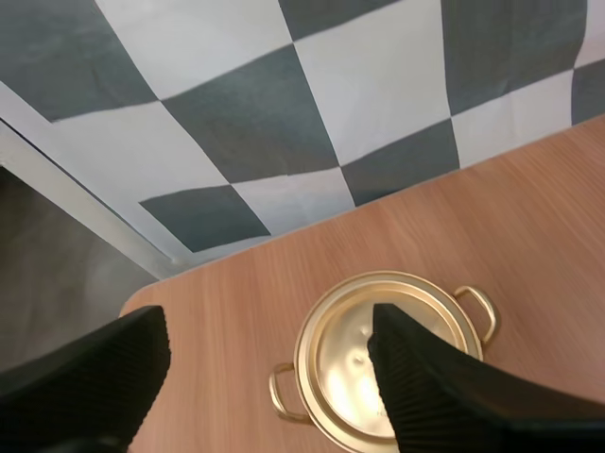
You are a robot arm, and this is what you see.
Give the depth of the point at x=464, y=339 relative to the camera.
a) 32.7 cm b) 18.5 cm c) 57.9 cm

a

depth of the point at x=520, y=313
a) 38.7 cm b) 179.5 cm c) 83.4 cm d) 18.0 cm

a

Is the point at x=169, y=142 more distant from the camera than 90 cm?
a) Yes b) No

b

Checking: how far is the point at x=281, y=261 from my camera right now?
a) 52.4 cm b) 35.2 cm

a

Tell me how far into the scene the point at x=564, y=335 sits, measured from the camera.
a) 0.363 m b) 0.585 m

a

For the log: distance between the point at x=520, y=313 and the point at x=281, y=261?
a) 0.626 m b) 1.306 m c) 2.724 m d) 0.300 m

d

